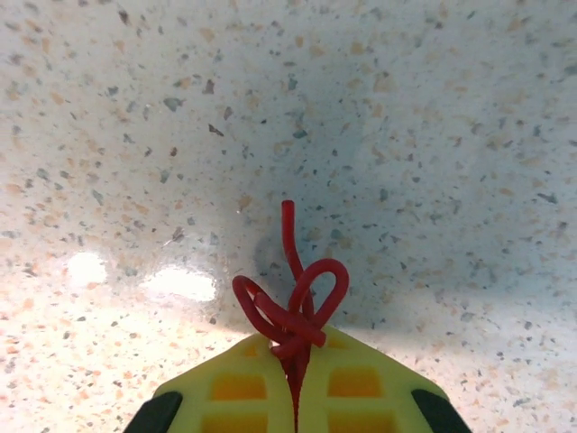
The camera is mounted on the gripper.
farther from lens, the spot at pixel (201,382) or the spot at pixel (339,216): spot at pixel (339,216)
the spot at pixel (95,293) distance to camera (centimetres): 10.2
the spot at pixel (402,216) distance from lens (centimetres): 9.2
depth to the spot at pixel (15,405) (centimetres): 11.6
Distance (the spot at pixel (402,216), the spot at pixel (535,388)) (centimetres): 7.1
